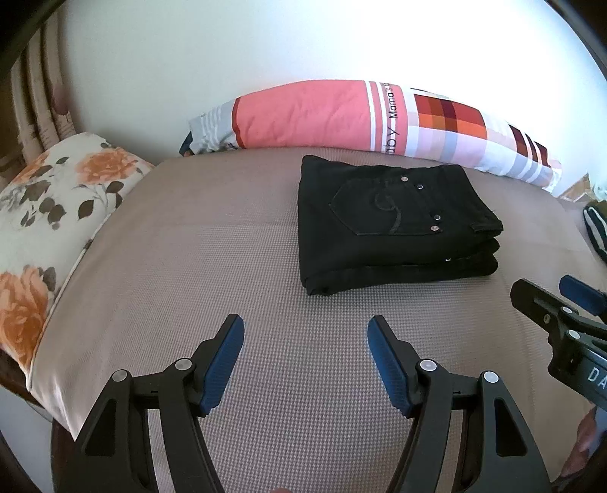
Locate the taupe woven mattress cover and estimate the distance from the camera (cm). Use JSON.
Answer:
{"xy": [235, 266], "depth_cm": 27.0}

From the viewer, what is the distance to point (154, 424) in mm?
144

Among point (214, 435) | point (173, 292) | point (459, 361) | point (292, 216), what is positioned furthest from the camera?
point (292, 216)

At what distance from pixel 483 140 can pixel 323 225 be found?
0.431 metres

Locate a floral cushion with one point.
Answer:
[49,212]

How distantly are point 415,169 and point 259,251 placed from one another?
0.873 ft

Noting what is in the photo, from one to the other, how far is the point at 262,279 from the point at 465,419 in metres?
0.230

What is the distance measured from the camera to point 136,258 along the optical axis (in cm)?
28.7

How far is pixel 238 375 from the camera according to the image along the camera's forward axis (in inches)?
7.29

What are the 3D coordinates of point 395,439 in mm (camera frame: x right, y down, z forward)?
(74, 151, 139)

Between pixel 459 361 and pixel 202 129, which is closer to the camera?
pixel 459 361

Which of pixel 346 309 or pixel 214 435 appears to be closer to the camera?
pixel 214 435

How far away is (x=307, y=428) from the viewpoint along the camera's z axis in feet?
0.502

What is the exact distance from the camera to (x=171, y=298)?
0.792 feet

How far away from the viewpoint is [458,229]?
23.0 cm

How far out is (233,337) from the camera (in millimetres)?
99

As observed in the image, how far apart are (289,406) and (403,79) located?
61.4 centimetres

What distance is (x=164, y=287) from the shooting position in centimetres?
25.2

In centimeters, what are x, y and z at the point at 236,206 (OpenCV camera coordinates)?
(-10.6, -8.0, 34.9)

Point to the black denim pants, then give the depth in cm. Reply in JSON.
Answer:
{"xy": [395, 224], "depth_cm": 26.4}
